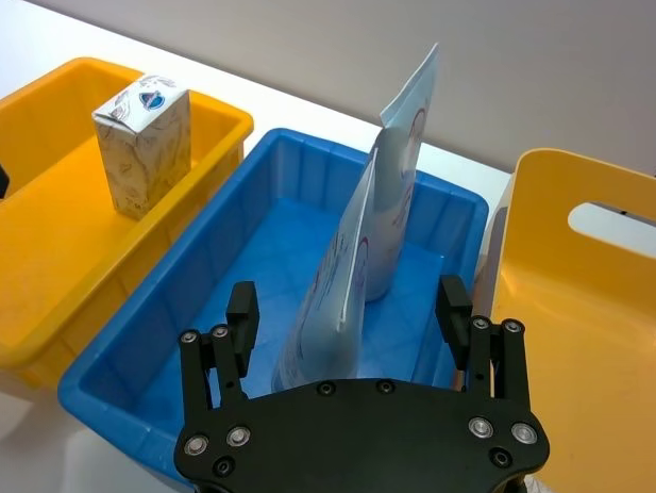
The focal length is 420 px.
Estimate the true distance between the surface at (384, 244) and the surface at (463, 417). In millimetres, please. Roughly 161 mm.
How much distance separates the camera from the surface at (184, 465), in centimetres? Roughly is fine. It's 10 cm away.
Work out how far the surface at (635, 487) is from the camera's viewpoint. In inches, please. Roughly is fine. That's 10 in.
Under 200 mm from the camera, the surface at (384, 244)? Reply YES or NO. NO
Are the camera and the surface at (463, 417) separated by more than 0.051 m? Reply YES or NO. YES
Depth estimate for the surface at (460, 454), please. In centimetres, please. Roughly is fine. Depth: 10 cm.
